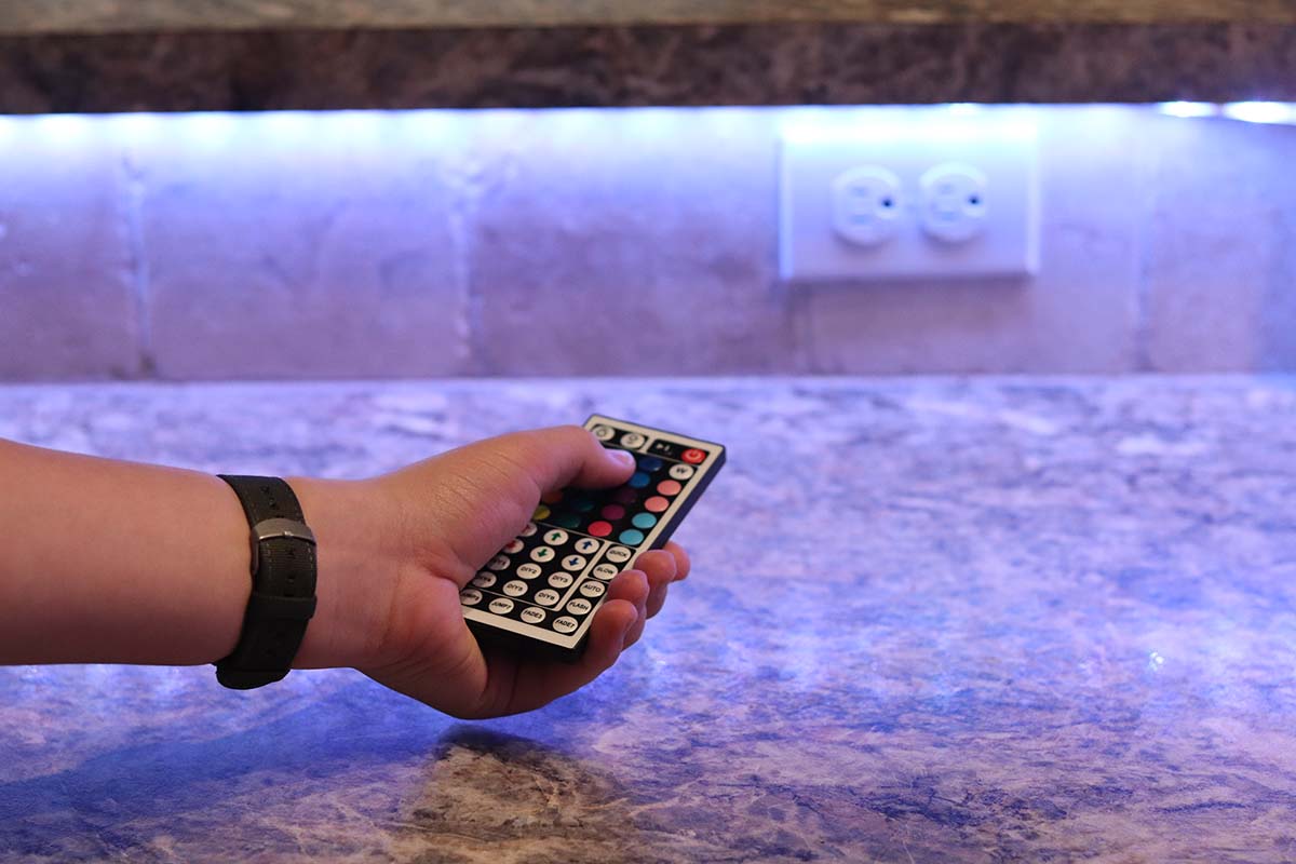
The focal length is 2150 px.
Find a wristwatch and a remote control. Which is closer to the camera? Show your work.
Wristwatch: pixel (271, 583), depth ~ 61.5 cm
Remote control: pixel (585, 541), depth ~ 70.5 cm
Depths: 61.5 < 70.5
Closer: wristwatch
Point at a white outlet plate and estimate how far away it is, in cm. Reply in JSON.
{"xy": [914, 218], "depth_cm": 109.0}
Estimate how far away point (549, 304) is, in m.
1.13
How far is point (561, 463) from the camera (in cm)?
70.7
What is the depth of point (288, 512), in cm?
63.2
